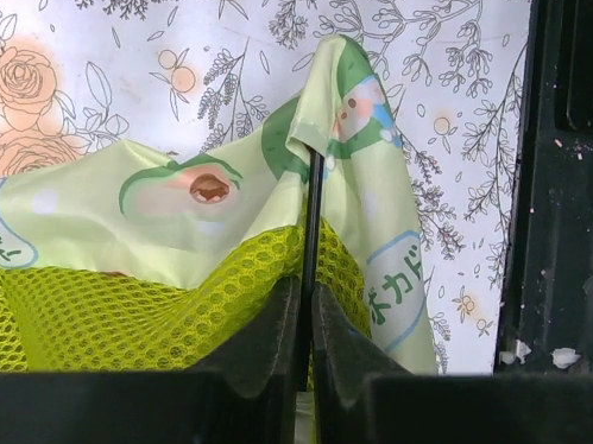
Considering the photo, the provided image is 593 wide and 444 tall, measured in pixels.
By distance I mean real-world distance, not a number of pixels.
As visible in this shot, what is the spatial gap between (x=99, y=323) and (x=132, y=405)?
0.133m

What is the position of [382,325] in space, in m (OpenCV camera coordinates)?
(0.023, 0.028, 0.126)

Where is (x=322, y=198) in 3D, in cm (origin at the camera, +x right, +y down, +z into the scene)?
(0.8, -0.7, 13.6)

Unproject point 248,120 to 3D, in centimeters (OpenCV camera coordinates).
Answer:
(-2.2, -4.8, 22.1)

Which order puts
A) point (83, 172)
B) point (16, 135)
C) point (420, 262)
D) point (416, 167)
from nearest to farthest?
point (420, 262) < point (83, 172) < point (16, 135) < point (416, 167)

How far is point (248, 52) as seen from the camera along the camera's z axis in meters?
0.220

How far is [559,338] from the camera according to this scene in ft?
0.855

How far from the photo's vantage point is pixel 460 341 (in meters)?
0.245

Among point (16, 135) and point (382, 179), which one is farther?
point (16, 135)

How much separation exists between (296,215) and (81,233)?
0.086m

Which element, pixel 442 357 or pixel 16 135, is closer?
pixel 16 135

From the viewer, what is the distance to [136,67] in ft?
0.694

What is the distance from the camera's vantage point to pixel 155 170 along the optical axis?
16.6 cm

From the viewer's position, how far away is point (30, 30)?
20.3 cm

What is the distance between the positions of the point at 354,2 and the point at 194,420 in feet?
0.754

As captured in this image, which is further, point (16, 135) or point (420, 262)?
point (16, 135)

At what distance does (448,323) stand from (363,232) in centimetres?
13.7

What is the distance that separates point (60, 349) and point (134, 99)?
0.113 metres

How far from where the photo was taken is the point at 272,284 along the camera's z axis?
133 millimetres

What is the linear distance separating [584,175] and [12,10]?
11.67 inches

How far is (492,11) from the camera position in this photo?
0.242m

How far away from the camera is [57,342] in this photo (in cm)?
15.7

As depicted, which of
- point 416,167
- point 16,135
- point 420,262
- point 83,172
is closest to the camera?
point 420,262
